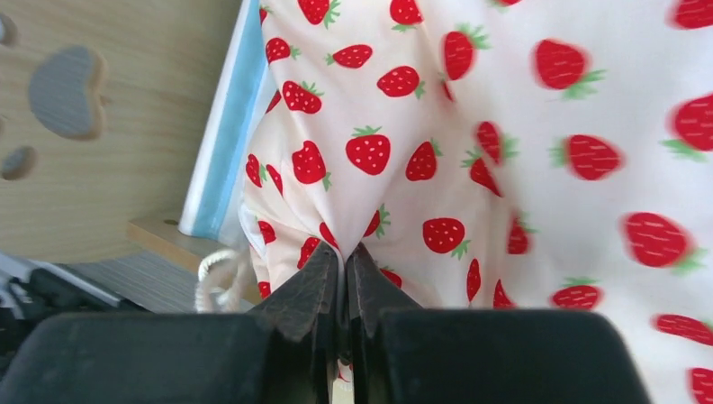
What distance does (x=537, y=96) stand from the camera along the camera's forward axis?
0.415 feet

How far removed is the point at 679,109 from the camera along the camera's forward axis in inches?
4.52

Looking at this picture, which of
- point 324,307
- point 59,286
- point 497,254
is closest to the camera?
point 324,307

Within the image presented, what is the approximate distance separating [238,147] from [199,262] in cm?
8.0

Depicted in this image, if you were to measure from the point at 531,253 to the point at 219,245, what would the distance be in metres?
0.20

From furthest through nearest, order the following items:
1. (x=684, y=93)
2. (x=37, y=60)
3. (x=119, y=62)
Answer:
1. (x=119, y=62)
2. (x=37, y=60)
3. (x=684, y=93)

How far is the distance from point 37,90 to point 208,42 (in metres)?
0.12

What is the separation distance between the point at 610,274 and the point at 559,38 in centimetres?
7.8

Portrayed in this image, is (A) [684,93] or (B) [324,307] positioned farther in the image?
(A) [684,93]

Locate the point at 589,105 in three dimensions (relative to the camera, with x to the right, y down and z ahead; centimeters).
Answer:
(7.3, -3.0, 12.2)

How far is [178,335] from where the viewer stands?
3.3 centimetres

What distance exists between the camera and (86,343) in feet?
0.11

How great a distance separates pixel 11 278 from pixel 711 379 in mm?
613

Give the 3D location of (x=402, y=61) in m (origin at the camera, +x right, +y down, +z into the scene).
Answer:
(0.017, -0.051, 0.143)

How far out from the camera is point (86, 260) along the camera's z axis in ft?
0.79

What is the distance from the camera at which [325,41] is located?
15.3 cm

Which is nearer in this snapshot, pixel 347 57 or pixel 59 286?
pixel 347 57

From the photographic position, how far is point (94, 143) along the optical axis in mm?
216

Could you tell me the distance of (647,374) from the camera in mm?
133

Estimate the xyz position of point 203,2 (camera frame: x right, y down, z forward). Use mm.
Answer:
(-100, -130, 250)

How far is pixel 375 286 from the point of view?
96mm

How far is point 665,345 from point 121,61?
0.28 meters
